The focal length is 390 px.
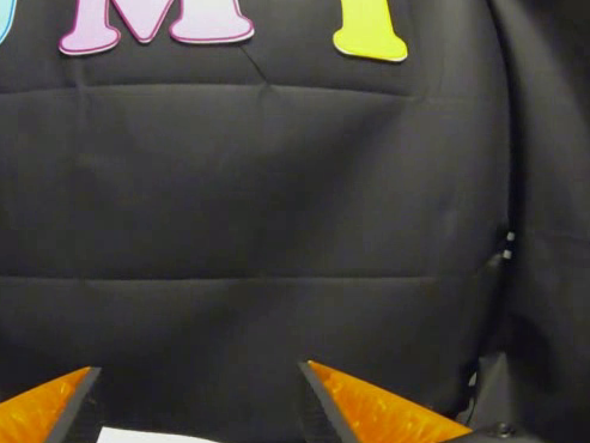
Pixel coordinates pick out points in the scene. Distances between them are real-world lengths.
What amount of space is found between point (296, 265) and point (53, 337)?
0.479 m

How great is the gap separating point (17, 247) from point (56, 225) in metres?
0.093

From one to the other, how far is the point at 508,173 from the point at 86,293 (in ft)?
3.023

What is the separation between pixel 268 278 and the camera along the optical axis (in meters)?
0.692

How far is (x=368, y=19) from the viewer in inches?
27.47

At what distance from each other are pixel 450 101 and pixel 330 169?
0.330 meters

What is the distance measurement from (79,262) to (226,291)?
0.880 feet

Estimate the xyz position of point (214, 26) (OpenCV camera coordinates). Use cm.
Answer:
(-12.7, -41.0, 62.8)

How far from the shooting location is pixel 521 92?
2.433ft

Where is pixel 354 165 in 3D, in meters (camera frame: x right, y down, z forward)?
(0.113, -0.115, 0.713)

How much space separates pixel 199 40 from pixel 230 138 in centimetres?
22.1

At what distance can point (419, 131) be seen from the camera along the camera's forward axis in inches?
29.16

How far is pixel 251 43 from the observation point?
0.649 meters

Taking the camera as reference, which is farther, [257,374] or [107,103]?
[257,374]

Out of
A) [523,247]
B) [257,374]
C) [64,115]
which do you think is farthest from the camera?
[523,247]

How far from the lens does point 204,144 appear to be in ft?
2.118

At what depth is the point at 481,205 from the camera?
2.598ft

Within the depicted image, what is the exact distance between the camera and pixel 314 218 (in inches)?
27.66

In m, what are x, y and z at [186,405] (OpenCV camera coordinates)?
(-0.195, 0.422, 0.680)

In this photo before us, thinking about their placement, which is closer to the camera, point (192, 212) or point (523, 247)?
point (192, 212)

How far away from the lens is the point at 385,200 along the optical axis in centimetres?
73.3

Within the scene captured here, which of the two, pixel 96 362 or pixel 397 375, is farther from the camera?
pixel 397 375

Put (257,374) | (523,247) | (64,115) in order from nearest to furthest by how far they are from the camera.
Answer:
(64,115)
(257,374)
(523,247)
